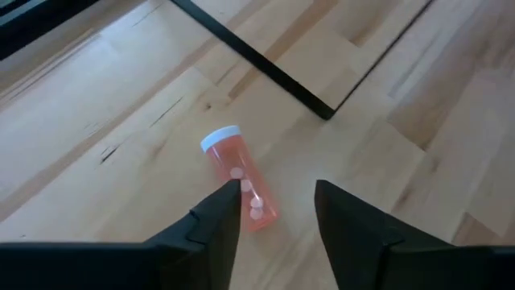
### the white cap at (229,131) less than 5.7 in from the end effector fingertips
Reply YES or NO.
YES.

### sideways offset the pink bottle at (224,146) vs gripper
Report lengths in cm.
I'd say 3.3 cm to the left.

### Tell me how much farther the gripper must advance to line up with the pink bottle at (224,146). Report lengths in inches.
About 2.5 in, forward only.

